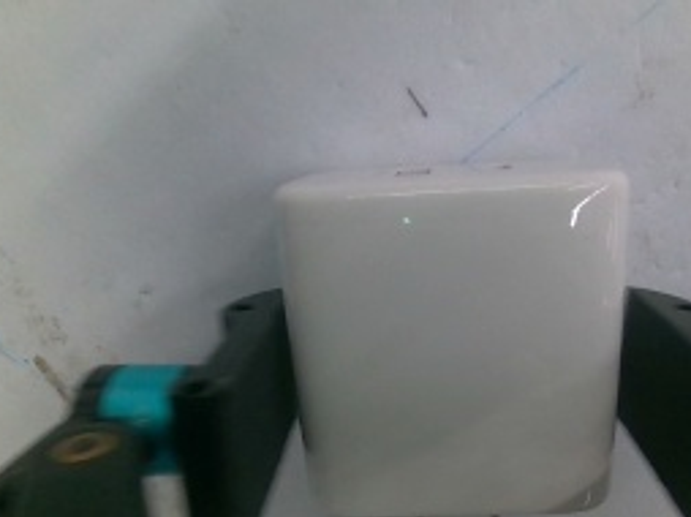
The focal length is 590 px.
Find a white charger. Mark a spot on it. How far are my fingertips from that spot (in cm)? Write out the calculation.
Where the fingertips would meet: pixel (455, 366), depth ≈ 11.4 cm
White charger: pixel (455, 265), depth ≈ 7.0 cm
Forward = object depth - fingertip depth = 7.0 - 11.4 = -4.4 cm
Right of the fingertips ≈ -0.4 cm
Down from the fingertips ≈ -1.5 cm
Distance = √(forward² + right² + down²) = √((-4.4)² + (-0.4)² + (-1.5)²) = 4.7 cm
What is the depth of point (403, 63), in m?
0.093
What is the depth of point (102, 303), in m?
0.108
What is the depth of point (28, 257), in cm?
10.6
